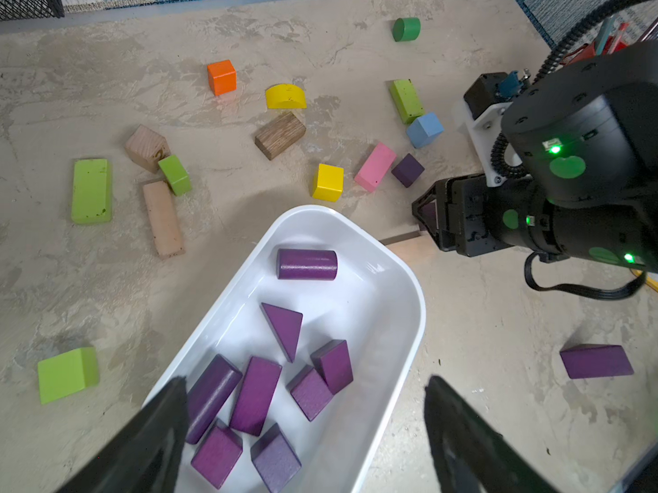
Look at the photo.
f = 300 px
Q1. Would moving the cylinder at [303, 264] leftward in the camera view bring it horizontally closer to the block at [67, 373]?
A1. Yes

Q2. If the gripper's lateral error is its position minus the block at [67, 373]'s, with rightward positive in the camera view, is that error negative or positive?
A2. Positive

